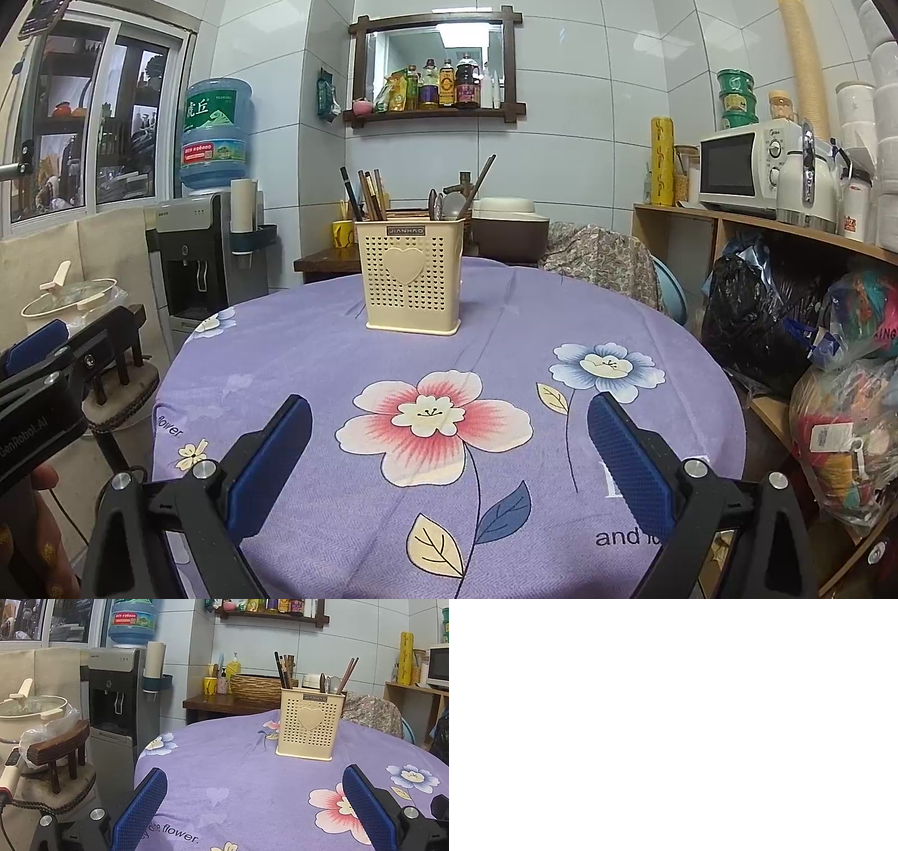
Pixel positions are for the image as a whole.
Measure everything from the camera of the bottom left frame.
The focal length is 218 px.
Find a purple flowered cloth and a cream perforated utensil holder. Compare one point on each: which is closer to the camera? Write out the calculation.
Purple flowered cloth: pixel (255, 808), depth ≈ 28.9 cm
Cream perforated utensil holder: pixel (310, 723), depth ≈ 46.8 cm
Depths: 28.9 < 46.8
Closer to the camera: purple flowered cloth
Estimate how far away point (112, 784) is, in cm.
95.0
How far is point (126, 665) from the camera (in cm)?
83.5
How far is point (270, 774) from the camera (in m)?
0.401
